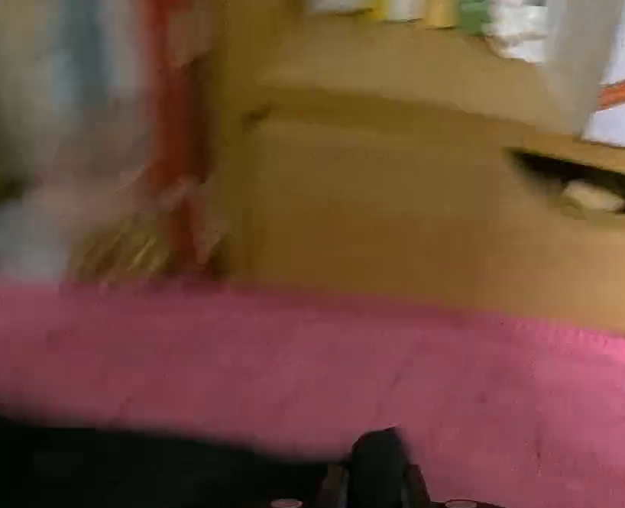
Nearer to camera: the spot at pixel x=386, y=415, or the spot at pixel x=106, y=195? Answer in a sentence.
Depth-wise, of the spot at pixel x=386, y=415 and the spot at pixel x=106, y=195, the nearer is the spot at pixel x=386, y=415.
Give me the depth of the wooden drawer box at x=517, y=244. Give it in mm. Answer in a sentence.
The wooden drawer box at x=517, y=244 lies at roughly 161 mm from the camera.
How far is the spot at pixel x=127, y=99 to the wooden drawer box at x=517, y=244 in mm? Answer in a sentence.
The 3D distance between the spot at pixel x=127, y=99 and the wooden drawer box at x=517, y=244 comes to 134 mm.
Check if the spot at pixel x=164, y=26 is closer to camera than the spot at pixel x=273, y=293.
yes
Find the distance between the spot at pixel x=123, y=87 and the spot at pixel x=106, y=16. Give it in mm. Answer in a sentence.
The vector from the spot at pixel x=123, y=87 to the spot at pixel x=106, y=16 has a length of 26 mm.
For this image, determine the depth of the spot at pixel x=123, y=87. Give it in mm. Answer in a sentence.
The camera sees the spot at pixel x=123, y=87 at a depth of 184 mm.
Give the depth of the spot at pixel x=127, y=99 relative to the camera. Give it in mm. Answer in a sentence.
Along the camera's viewing axis, the spot at pixel x=127, y=99 is 184 mm out.
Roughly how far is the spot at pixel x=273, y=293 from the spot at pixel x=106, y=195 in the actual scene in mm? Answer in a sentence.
Going straight from the spot at pixel x=273, y=293 to the spot at pixel x=106, y=195 covers 67 mm.
